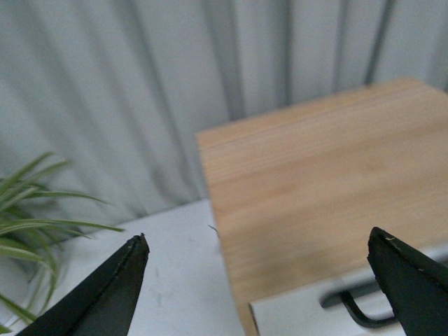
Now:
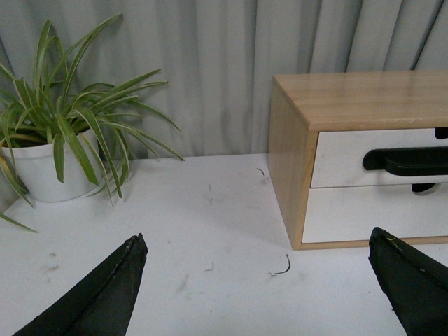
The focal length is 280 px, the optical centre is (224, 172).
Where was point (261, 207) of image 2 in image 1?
[217, 296]
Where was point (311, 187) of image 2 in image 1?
out of view
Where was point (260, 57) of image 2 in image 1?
[175, 108]
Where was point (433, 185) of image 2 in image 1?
hidden
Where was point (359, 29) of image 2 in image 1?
[293, 46]
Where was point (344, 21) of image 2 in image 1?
[272, 39]
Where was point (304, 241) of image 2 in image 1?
out of view
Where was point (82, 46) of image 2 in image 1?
out of view
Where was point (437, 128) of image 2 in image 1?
hidden
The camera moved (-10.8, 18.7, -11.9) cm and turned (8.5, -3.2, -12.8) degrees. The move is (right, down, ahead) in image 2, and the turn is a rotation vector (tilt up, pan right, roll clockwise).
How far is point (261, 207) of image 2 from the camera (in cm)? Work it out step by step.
In image 1: (217, 296)
Lens distortion: small
Without the rotation = (217, 296) rotated by (-8.5, 3.2, 12.8) degrees = (198, 345)
Parallax in y = 345 - 207 = 138 px
Pixels from centre = 345 - 172 = 173 px
Depth = (focal length × move down - pixels from centre × move ahead) / parallax = (280 × 18.7 - 173 × (-11.9)) / 138 = (5236 - (-2058.7)) / 138 = 7294.7 / 138 = 52.9 cm
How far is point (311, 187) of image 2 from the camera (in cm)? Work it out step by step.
In image 1: out of view, so can't triangulate
Estimated depth ≈ 36.2 cm
